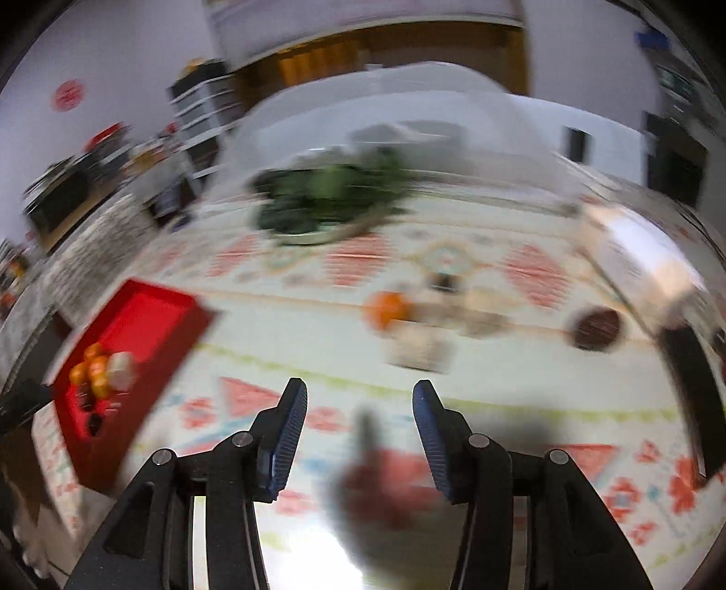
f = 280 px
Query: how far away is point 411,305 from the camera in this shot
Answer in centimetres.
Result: Somewhere near 19.9 cm.
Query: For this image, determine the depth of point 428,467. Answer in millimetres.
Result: Close to 140 mm.
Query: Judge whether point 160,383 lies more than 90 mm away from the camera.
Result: Yes
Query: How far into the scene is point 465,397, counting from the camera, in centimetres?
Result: Its depth is about 16.7 cm.
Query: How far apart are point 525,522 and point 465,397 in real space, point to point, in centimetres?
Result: It comes to 9.4 cm.
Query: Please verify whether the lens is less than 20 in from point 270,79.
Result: No
